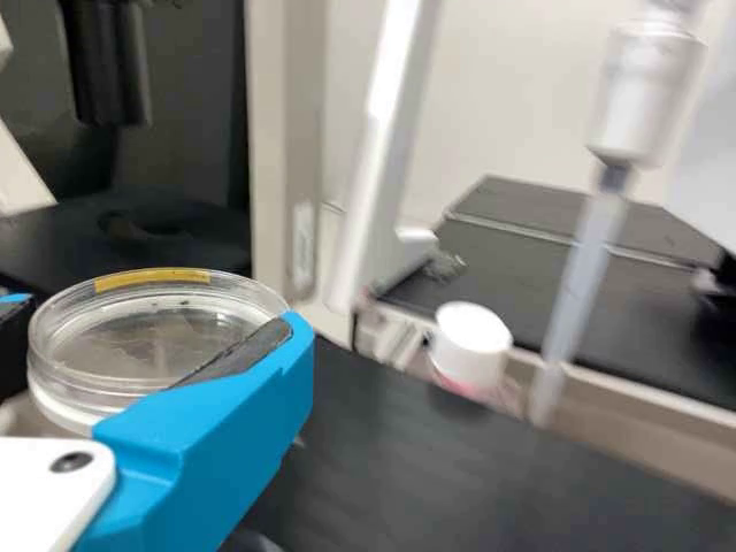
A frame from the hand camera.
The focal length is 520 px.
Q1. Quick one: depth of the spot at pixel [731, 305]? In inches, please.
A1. It's about 16.1 in away.

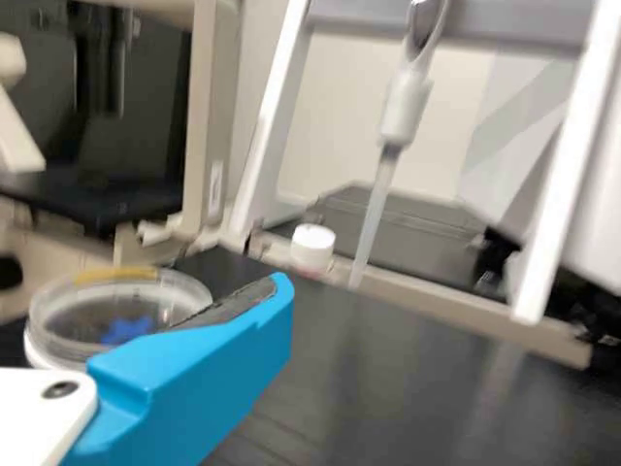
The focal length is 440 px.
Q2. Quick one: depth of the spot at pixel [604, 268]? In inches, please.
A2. It's about 12.7 in away.

